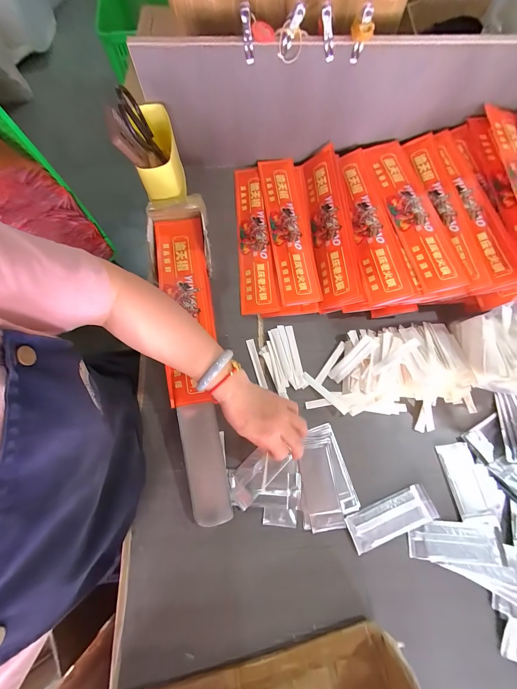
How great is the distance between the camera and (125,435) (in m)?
0.35

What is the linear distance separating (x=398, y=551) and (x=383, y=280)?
0.41 metres

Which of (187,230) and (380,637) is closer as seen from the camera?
(380,637)

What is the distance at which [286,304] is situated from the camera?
48.6 cm

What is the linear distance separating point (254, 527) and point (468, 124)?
79.8 cm

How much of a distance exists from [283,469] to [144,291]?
1.051 feet

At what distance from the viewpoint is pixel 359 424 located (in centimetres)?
44.4

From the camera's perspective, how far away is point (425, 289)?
1.436 ft

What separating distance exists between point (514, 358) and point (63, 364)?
58.0cm

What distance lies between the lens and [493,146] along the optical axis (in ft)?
1.58

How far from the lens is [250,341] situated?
481 millimetres

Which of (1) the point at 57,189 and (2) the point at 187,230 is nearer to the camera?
(2) the point at 187,230

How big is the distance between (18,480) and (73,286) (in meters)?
0.16

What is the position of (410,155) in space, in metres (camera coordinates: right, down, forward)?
(0.296, -0.370, 0.537)

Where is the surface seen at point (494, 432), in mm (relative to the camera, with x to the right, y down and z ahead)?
(378, 141, 441)

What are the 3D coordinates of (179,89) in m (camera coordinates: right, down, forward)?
(-0.152, -0.488, 0.527)

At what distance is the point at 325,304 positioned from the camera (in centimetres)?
48.5

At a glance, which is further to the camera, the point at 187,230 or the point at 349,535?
the point at 187,230

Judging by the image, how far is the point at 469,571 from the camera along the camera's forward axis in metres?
0.38

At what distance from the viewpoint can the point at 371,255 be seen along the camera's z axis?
475 millimetres

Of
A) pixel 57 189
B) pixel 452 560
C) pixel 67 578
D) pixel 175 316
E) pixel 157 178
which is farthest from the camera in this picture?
pixel 57 189

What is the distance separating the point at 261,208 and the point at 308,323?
258 millimetres

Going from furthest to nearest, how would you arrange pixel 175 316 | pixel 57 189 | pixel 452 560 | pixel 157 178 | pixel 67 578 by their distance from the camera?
pixel 57 189, pixel 157 178, pixel 452 560, pixel 175 316, pixel 67 578
